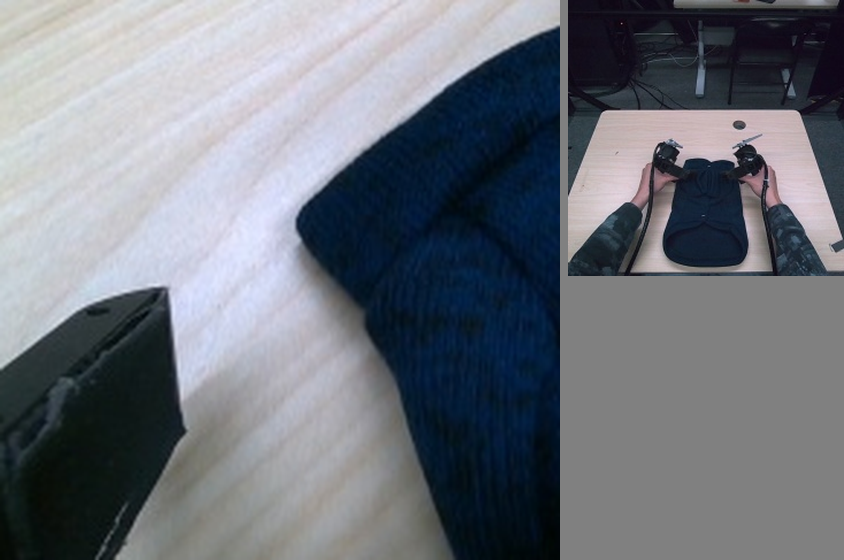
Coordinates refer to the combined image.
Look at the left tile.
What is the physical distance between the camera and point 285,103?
0.141 meters

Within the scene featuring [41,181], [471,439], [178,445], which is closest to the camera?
[471,439]

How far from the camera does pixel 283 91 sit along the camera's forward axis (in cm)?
14.2

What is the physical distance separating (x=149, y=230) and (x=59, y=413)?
2.54 inches

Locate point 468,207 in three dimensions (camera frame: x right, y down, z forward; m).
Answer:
(0.032, -0.012, 0.104)

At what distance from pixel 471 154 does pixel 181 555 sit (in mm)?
84

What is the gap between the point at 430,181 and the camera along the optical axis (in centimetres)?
10.8

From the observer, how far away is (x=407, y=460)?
0.366 feet

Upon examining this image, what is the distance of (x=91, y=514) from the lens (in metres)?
0.076

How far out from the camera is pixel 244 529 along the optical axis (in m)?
0.109

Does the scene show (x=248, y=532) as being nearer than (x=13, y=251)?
Yes

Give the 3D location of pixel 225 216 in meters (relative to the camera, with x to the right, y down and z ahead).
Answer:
(-0.010, -0.013, 0.131)

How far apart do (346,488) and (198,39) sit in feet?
0.337

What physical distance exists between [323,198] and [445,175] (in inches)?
0.92

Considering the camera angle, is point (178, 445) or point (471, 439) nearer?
point (471, 439)

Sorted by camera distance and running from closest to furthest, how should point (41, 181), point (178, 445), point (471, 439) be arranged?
point (471, 439), point (178, 445), point (41, 181)

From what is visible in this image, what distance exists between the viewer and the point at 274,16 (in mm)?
150

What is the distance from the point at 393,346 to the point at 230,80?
0.075 m

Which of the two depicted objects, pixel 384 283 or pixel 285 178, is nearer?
pixel 384 283

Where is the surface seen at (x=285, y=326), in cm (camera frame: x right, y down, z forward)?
(0.2, 0.9, 12.2)

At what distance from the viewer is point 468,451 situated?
3.58 inches

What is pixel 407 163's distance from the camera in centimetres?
11.1

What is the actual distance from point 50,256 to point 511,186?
0.086 metres
